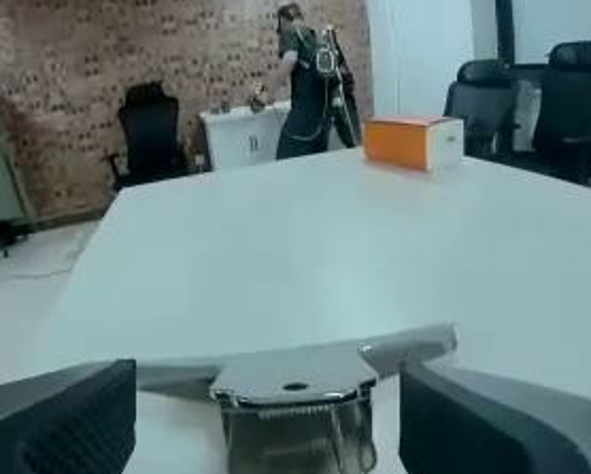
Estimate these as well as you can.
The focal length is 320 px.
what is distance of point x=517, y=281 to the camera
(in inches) 7.7 inches.
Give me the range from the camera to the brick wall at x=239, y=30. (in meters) 2.477 meters.
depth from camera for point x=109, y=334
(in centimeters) 18.8 centimeters.
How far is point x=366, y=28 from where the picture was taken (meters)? 2.834 meters.
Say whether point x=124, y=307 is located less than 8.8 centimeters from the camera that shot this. Nope.
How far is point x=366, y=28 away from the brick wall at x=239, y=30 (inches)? 51.3 inches.
